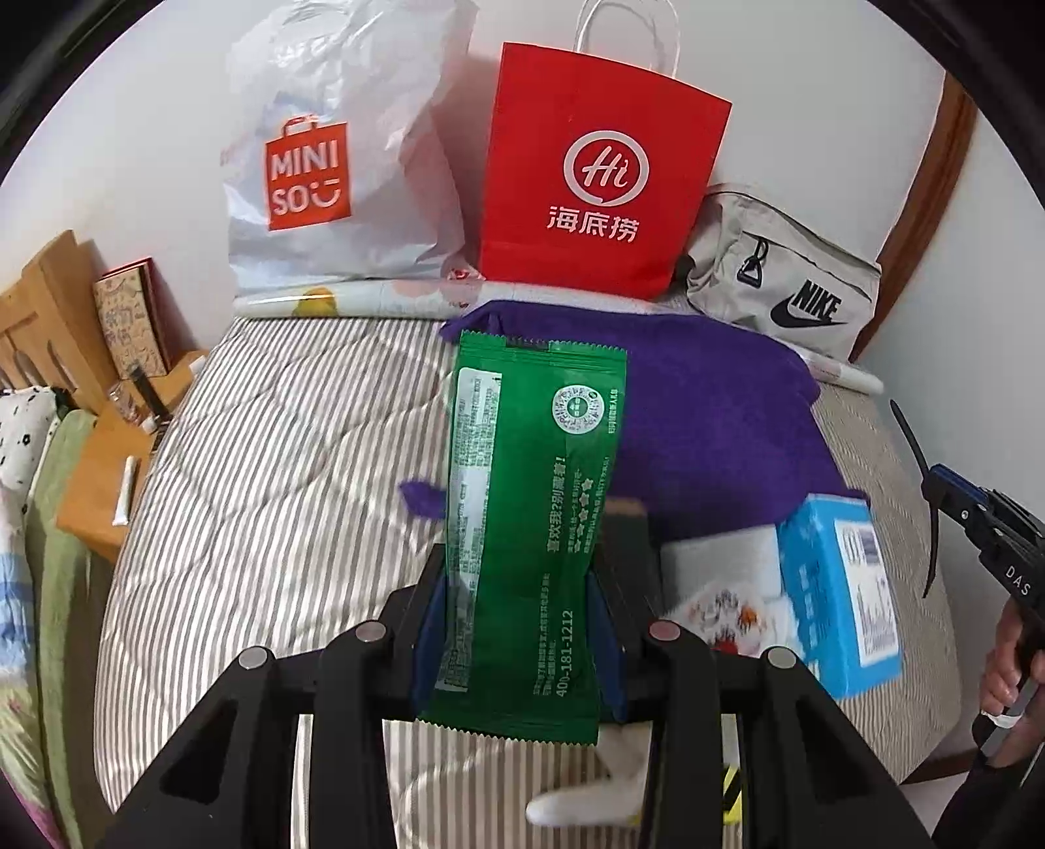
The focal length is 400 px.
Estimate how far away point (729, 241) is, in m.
0.382
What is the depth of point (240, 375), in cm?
30.3
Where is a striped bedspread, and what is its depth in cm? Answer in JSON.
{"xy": [275, 471], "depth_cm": 26.0}
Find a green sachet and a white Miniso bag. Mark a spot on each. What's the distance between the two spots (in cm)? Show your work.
Green sachet: at (530, 523), depth ≈ 10.4 cm
White Miniso bag: at (327, 164), depth ≈ 23.9 cm
Difference across the image ≈ 30.2 cm
Depth difference = 23.9 - 10.4 = 13.5 cm
Total distance = √(difference across the image² + depth difference²) = √(30.2² + 13.5²) = 33.1 cm
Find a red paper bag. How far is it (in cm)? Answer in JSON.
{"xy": [601, 177], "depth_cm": 31.8}
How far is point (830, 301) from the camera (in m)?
0.379
